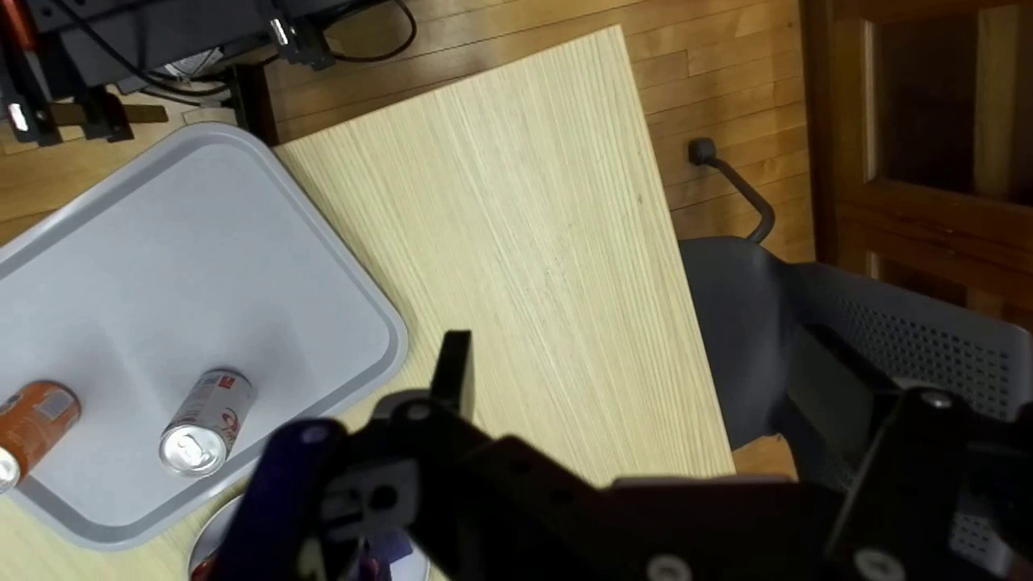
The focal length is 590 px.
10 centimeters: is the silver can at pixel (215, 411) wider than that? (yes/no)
no
